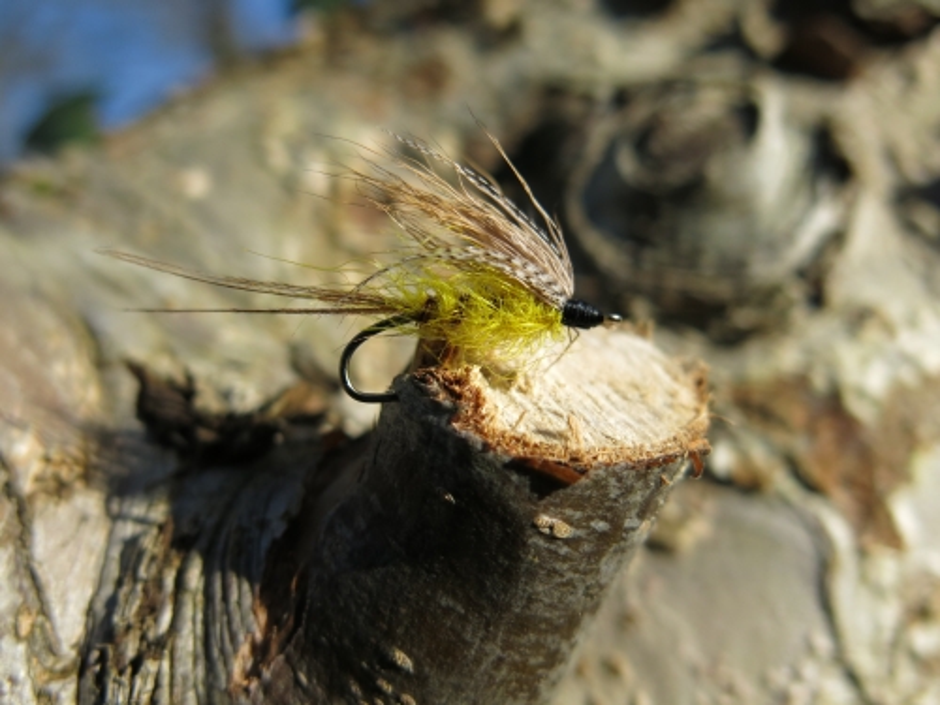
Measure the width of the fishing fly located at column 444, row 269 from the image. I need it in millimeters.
11 mm
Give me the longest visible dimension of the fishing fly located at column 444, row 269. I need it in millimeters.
28 mm
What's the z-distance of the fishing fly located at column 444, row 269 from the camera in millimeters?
56 mm
